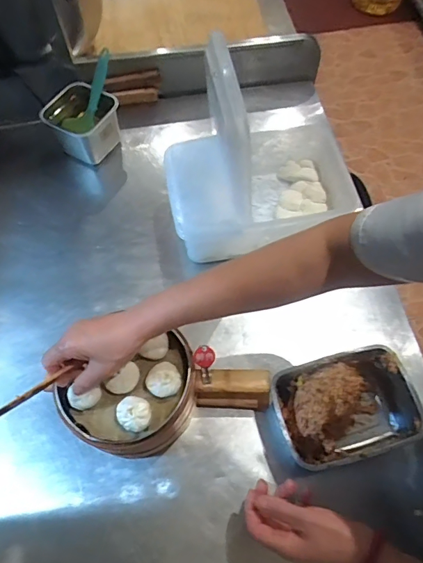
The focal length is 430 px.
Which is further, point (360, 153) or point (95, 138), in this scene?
point (360, 153)

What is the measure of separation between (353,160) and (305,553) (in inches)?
68.81

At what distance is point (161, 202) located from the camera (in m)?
0.813

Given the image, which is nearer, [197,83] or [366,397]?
[366,397]

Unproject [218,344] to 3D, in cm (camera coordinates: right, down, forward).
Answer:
(1.1, 10.1, 69.2)

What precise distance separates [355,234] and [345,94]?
194.5 cm

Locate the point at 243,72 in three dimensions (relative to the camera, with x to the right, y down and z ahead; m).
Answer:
(0.068, -0.448, 0.926)

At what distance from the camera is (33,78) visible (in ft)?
2.847

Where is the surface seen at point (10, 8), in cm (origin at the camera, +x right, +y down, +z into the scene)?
(-35.9, -48.8, 77.2)

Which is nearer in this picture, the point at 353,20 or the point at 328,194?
the point at 328,194

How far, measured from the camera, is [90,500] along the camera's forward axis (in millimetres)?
583

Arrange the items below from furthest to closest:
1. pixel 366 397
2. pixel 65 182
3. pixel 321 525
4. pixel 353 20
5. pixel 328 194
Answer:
1. pixel 353 20
2. pixel 65 182
3. pixel 328 194
4. pixel 366 397
5. pixel 321 525

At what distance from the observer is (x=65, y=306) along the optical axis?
2.341ft

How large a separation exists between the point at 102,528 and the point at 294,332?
39.2 centimetres

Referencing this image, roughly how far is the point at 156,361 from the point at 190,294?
6.07 inches

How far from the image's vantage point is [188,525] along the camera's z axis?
1.883ft

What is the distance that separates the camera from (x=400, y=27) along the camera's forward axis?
2.265 metres

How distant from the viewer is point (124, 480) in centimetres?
59.4

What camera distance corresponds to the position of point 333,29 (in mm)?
2236

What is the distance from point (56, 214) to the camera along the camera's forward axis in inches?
31.52

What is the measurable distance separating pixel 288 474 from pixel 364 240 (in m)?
0.403

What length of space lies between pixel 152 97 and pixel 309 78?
347mm

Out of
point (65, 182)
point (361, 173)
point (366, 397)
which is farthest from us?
point (361, 173)
